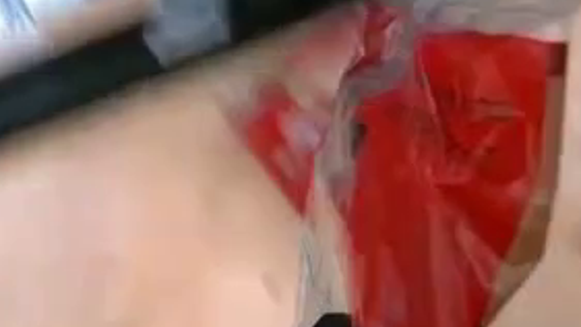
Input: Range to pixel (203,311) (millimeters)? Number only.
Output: 296
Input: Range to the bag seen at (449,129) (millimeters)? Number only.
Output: 86
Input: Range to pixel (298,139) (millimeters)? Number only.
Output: 336
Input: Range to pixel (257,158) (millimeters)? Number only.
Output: 348
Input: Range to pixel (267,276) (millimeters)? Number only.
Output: 297
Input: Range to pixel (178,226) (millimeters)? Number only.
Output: 342
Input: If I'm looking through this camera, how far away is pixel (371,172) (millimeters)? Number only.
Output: 89
